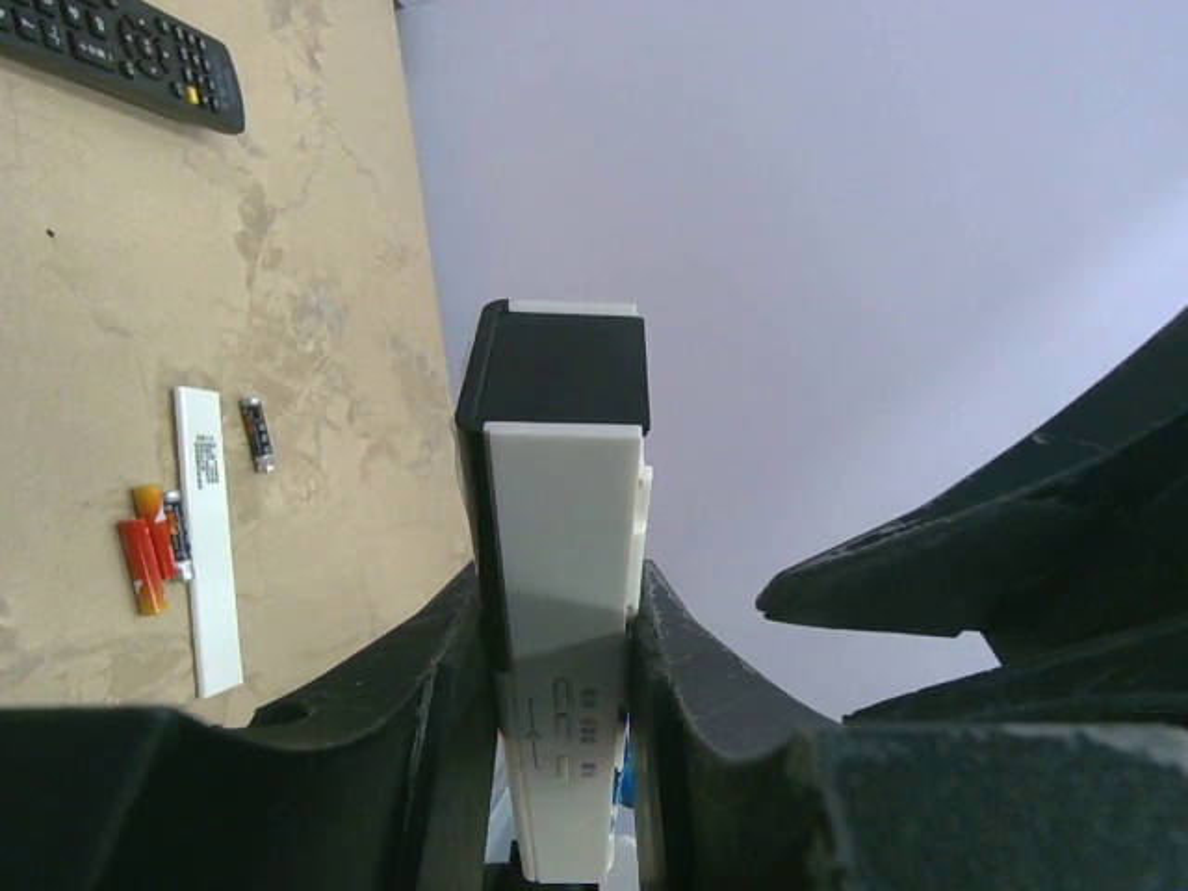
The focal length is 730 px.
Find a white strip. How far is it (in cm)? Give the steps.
Location: (195, 407)
Endpoints: (195, 391), (221, 690)
Size in the image = sqrt((221 - 195)**2 + (690 - 391)**2) = 300 px
True size ~ 14.9 cm
Distance = focal length * true size / size in the image = 730 * 14.9 / 300 = 36.3 cm
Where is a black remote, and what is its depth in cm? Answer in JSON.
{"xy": [121, 47], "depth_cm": 31.9}
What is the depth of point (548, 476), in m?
0.09
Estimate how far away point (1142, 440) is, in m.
0.16
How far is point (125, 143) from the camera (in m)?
0.34
